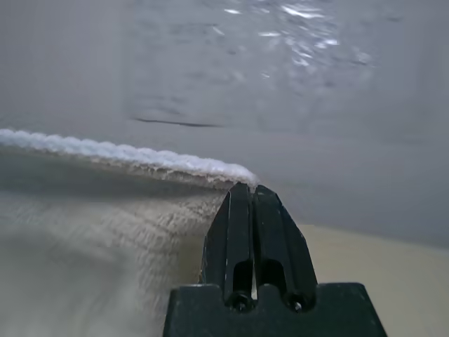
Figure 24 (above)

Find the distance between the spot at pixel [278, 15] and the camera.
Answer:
Around 1.23 m.
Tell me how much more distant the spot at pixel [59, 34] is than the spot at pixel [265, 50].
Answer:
Around 0.27 m deeper.
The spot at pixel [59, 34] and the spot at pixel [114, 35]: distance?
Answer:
Around 0.36 m.
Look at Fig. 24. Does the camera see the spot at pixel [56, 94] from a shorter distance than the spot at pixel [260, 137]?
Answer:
no
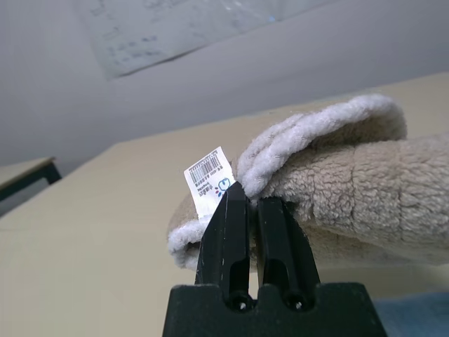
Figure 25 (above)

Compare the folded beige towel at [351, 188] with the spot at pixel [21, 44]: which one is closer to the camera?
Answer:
Going with the folded beige towel at [351, 188].
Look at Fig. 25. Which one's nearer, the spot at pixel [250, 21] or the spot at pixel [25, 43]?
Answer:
It looks like the spot at pixel [250, 21] is nearer.
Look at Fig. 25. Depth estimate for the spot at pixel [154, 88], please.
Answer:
Around 1.13 m.
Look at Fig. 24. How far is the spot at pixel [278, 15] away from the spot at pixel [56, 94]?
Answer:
About 1.31 m, straight-line.
